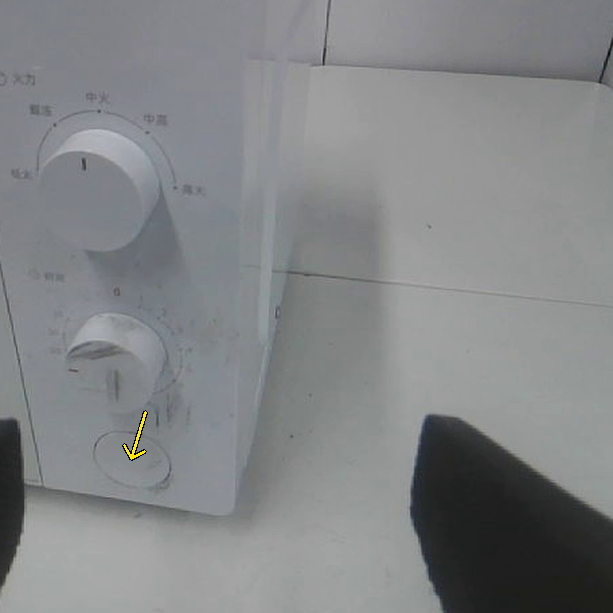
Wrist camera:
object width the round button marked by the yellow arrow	3.6 cm.
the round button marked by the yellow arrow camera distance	30.3 cm.
